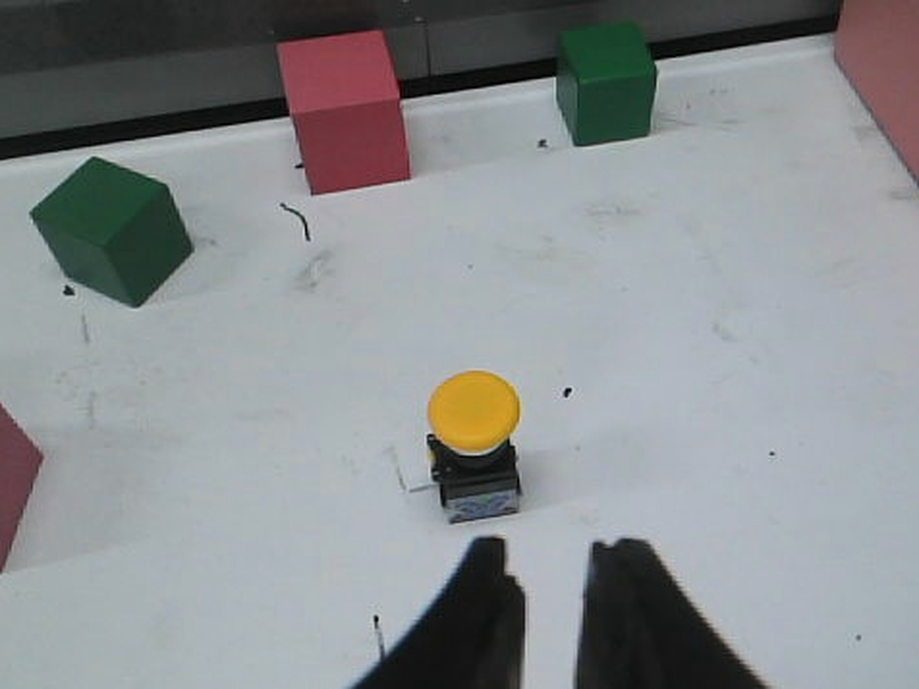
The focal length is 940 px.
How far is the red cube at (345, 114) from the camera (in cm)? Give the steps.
Physical size ~ 8.1 cm
Opposite edges: (332, 38), (358, 186)
Size in the image = sqrt((358 - 332)**2 + (186 - 38)**2) = 150 px
Depth = focal length * physical size / size in the image = 940 * 8.1 / 150 = 50.8 cm
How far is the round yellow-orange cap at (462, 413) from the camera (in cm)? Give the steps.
Physical size ~ 3.6 cm
Opposite edges: (429, 413), (518, 413)
Size in the image = 518 - 429 = 89 px
Depth = focal length * physical size / size in the image = 940 * 3.6 / 89 = 38.0 cm
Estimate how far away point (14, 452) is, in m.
0.423
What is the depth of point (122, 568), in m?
0.418
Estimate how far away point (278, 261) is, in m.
0.522
